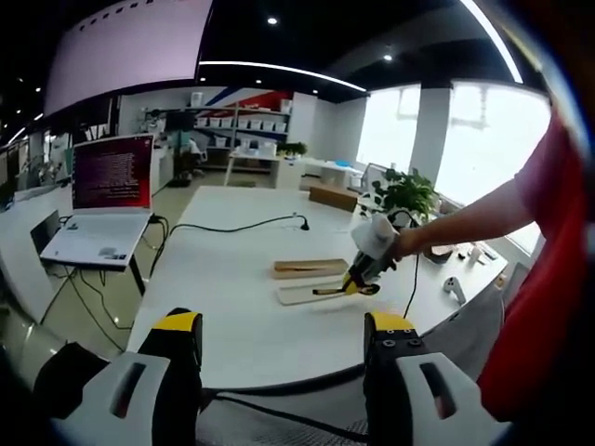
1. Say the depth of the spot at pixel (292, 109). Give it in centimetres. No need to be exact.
I'd say 539 centimetres.
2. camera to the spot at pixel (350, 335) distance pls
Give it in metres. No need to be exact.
0.38 metres, roughly.
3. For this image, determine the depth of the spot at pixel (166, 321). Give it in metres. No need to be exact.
Close to 0.08 metres.
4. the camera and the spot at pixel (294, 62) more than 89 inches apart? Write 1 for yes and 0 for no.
1
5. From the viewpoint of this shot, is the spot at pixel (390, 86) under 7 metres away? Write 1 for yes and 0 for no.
1
